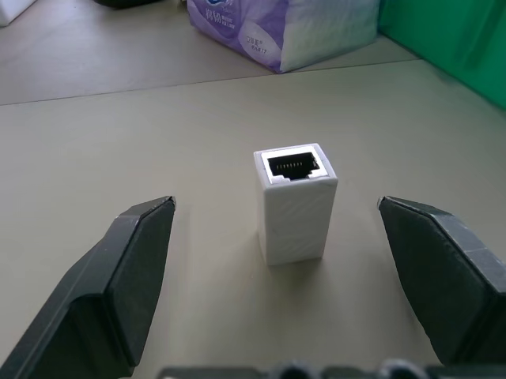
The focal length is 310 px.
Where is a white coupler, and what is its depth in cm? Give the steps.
Position in the image: (294, 201)
Edge pixels: (259, 206), (333, 202)
Apparent span = √((333 − 259)² + (206 − 202)²) = 74 px
True span ≈ 2.1 cm
Depth = focal length × true span / apparent span = 310 × 2.1 / 74 = 8.8 cm
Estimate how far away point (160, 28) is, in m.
0.270
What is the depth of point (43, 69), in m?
0.219
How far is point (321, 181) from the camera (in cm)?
8.4
